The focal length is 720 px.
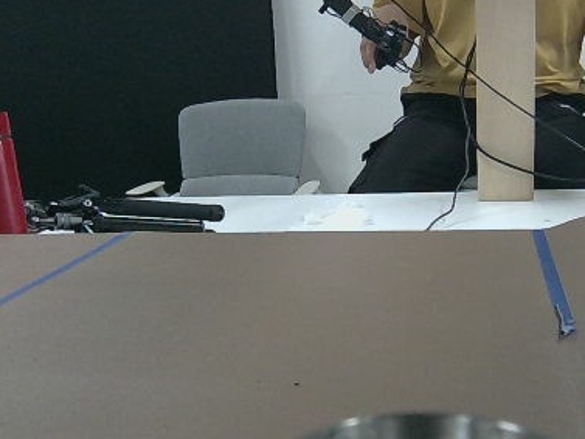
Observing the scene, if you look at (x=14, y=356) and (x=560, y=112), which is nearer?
(x=14, y=356)

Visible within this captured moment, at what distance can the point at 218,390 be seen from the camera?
38.1 cm

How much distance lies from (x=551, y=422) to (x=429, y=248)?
0.297m

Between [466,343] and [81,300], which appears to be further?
[81,300]

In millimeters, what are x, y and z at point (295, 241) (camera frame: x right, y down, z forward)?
(3, 20, 667)

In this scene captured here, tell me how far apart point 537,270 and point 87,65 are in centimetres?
227.5

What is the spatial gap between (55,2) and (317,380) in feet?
7.962

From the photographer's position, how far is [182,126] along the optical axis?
2.404 meters

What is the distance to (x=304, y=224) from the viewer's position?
113.7 cm

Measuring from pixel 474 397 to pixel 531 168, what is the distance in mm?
928

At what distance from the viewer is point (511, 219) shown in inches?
43.67

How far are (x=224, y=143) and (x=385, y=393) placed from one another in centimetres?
207.0

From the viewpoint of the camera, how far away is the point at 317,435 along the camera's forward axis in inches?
3.90

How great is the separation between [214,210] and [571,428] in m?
0.776

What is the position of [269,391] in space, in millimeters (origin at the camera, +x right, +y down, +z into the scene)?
(-12, 90, 374)

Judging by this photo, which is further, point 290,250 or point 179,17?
point 179,17

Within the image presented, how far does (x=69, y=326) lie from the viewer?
19.34 inches

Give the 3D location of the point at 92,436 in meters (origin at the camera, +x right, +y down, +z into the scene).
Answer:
(-0.094, 0.103, 0.343)

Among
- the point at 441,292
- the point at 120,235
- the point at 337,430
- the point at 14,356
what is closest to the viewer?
the point at 337,430

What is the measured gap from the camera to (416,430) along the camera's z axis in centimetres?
10.0

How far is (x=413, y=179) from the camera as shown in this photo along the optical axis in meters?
1.503

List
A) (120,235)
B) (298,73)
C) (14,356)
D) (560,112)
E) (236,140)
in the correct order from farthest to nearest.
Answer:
(298,73), (236,140), (560,112), (120,235), (14,356)

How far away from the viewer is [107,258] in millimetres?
660
